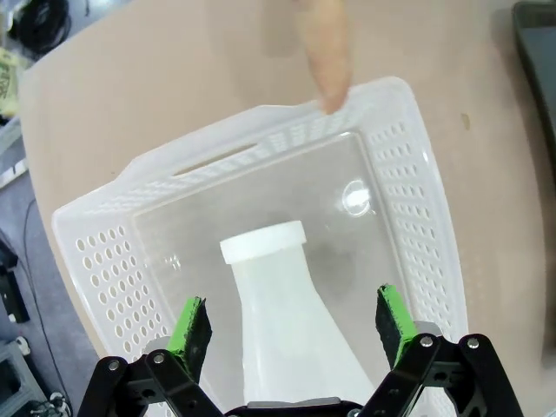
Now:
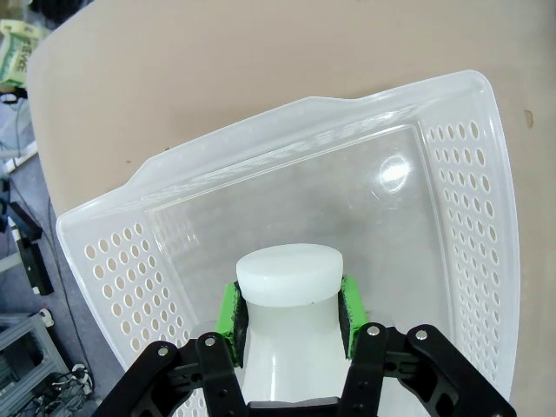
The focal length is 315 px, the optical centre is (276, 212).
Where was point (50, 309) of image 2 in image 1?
[27, 338]
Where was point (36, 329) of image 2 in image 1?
[13, 357]
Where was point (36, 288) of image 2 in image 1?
[11, 316]
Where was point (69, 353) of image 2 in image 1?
[46, 381]
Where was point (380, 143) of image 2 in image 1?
[330, 151]
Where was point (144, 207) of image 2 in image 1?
[126, 212]
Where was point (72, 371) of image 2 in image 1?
[50, 399]
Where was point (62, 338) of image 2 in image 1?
[39, 367]
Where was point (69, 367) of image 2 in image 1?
[47, 395]
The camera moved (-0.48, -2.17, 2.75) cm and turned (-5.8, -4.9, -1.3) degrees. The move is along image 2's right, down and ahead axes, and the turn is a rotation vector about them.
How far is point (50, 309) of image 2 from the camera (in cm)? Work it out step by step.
In image 1: (27, 338)
Lens distortion: too large to triangulate
Estimated depth ~ 135.4 cm
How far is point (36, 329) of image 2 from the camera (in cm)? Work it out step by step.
In image 1: (13, 357)
Lens distortion: too large to triangulate
Estimated depth ~ 125.8 cm
